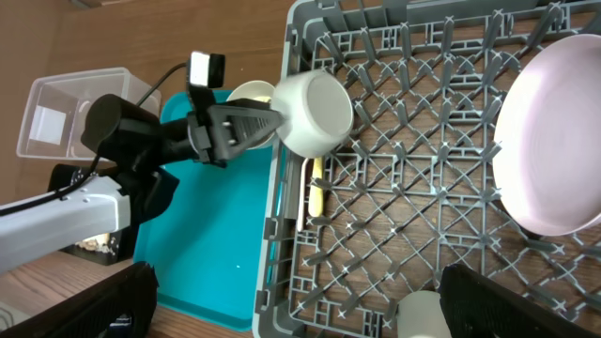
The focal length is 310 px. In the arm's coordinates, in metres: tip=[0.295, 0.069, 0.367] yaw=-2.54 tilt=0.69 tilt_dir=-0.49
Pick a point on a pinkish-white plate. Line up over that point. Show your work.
Pinkish-white plate: at (547, 132)
Going straight down, the gripper lands at: (391, 234)
Error right in the image ≈ 0.166 m
Error up in the image ≈ 0.107 m
Image right, in the arm's axes = (cos(yaw), sin(yaw)) = (cos(-2.54), sin(-2.54)) = (-0.824, -0.566)
Image up, in the arm's axes = (-sin(yaw), cos(yaw)) = (0.566, -0.824)
Move = error right × image right + error up × image up = 0.166 × (-0.824, -0.566) + 0.107 × (0.566, -0.824) = (-0.076, -0.182) m
New position = tip + move = (0.295, 0.069) + (-0.076, -0.182) = (0.219, -0.113) m
Distance to move = √((-0.076)² + (-0.182)²) = 0.197 m
Lined up already (within 0.02 m)? 0.197 ≥ 0.02, so no
